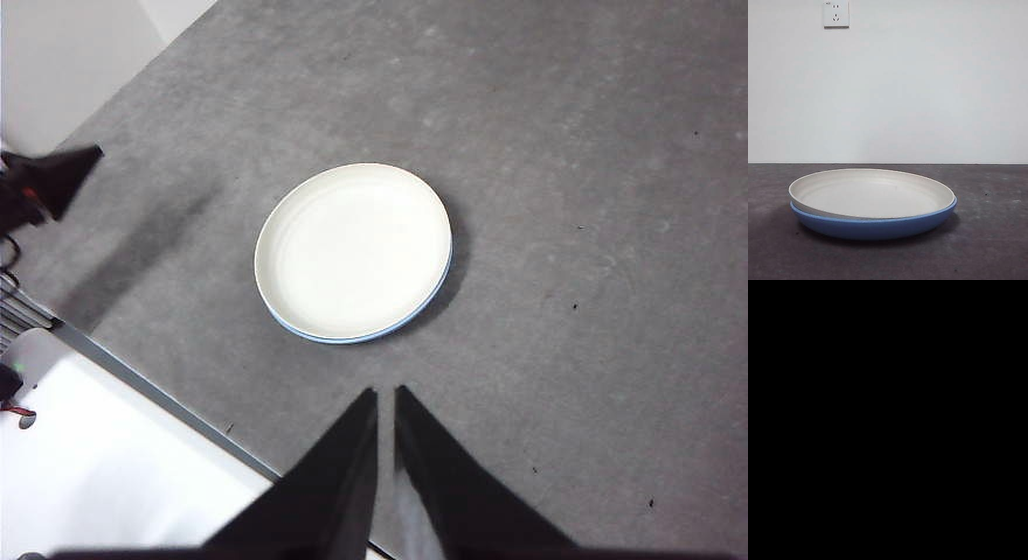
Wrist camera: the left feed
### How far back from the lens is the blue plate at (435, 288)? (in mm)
483mm

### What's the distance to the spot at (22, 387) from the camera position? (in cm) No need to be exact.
56cm

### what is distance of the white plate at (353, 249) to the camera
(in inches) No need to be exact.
22in

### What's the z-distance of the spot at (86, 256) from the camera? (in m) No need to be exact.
0.65m

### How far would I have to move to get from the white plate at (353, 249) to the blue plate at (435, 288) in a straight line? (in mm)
109mm

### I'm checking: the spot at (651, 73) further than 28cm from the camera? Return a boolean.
true

